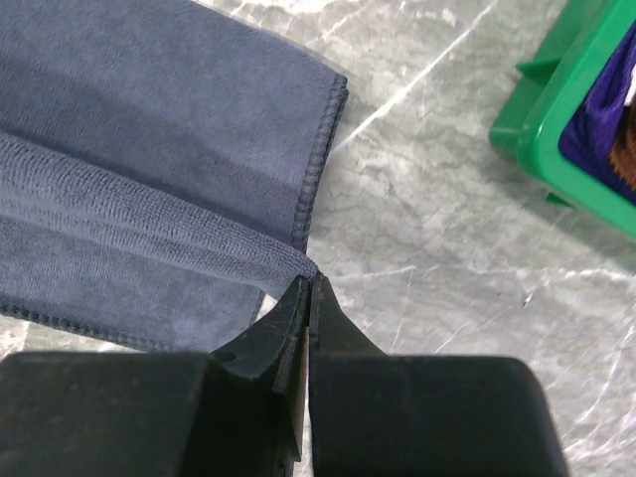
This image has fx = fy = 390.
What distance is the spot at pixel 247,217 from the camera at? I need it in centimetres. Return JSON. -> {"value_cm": 19.8}
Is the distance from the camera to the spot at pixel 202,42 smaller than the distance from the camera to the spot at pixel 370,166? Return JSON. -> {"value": true}
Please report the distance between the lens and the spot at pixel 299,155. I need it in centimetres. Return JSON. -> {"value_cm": 19.5}
